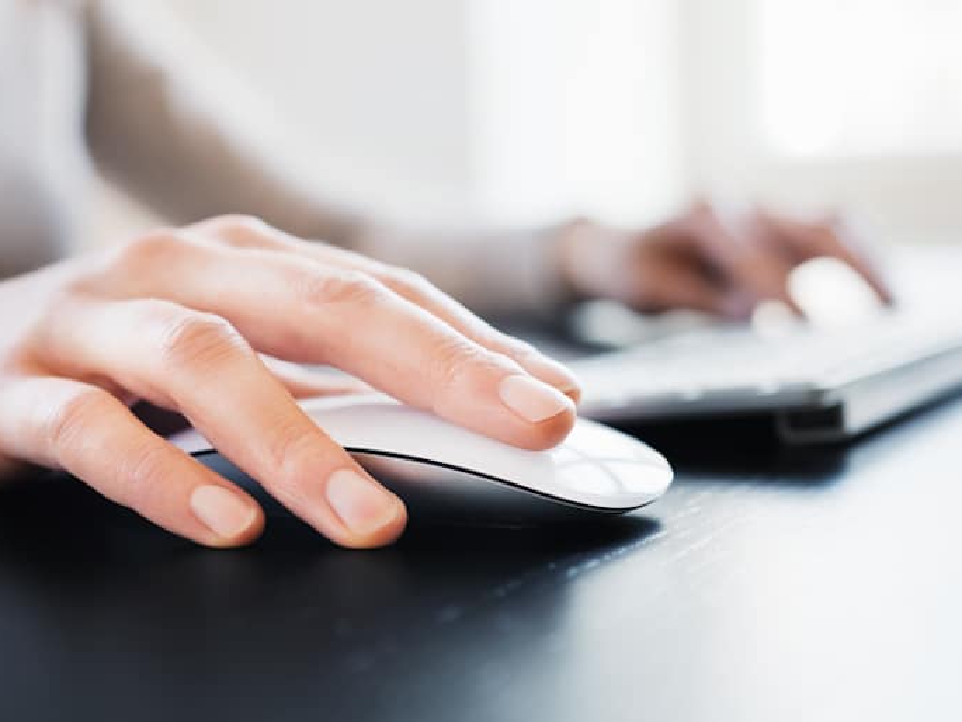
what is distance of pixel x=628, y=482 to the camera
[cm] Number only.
35
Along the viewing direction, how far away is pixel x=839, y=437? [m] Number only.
0.43
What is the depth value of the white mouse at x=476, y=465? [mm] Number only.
347
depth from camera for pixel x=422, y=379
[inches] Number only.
14
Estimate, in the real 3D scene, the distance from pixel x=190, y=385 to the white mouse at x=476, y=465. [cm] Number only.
7
